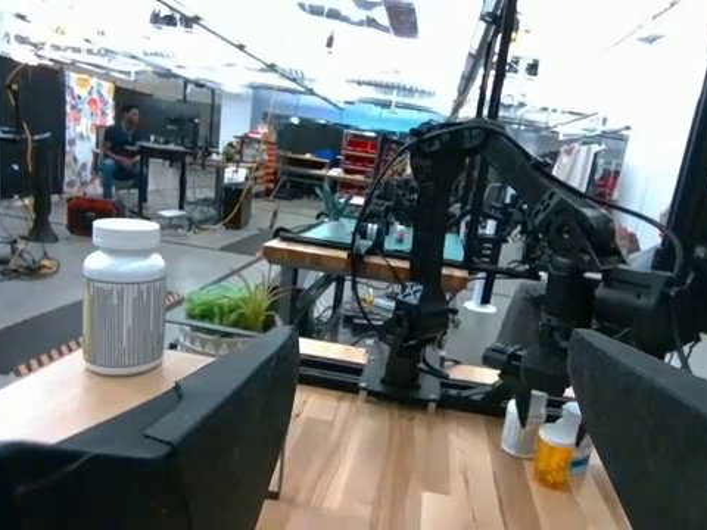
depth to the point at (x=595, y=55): 464.2 centimetres
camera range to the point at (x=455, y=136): 66.4 centimetres
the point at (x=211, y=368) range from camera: 8.4 centimetres
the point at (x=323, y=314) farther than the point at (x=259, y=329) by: 204.1 centimetres
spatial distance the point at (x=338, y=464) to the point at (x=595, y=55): 533.0 centimetres
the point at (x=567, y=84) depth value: 479.9 centimetres
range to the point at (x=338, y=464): 58.5 centimetres
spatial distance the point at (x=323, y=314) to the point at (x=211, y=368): 260.8 centimetres
